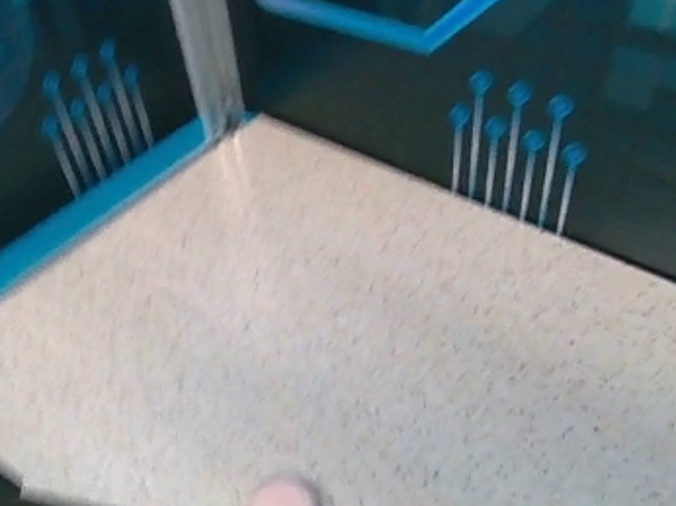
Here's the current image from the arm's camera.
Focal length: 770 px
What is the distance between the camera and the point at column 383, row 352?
64 centimeters
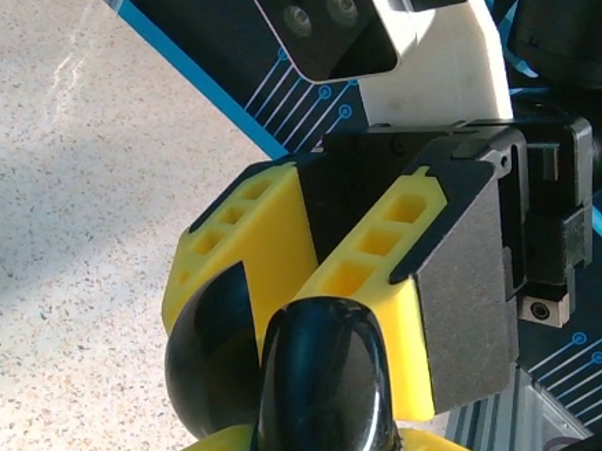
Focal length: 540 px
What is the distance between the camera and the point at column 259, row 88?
74 centimeters
